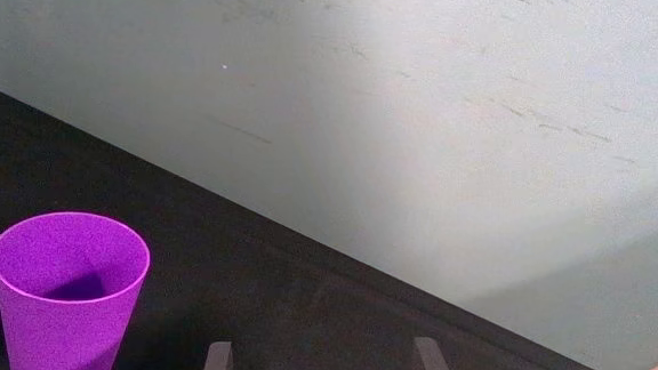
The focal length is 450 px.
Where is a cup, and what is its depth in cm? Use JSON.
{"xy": [70, 268], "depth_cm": 23.7}
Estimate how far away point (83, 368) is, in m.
0.208
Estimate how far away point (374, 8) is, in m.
0.627
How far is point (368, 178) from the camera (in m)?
0.723
